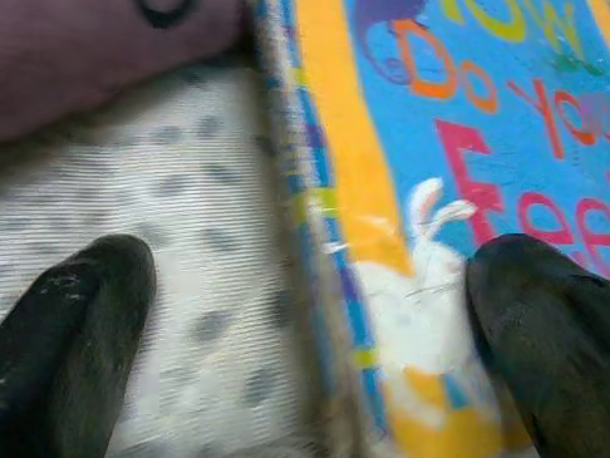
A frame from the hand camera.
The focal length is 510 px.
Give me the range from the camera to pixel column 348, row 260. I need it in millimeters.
Its depth is about 93 mm.
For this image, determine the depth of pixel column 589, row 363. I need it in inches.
Roughly 2.7 in.
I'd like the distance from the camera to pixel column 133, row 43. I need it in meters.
Depth: 0.094 m.
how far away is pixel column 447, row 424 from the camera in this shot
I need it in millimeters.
Roughly 86 mm.
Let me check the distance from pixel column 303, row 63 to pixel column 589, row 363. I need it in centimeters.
Around 7.6 cm.
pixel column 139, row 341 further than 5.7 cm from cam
Yes.
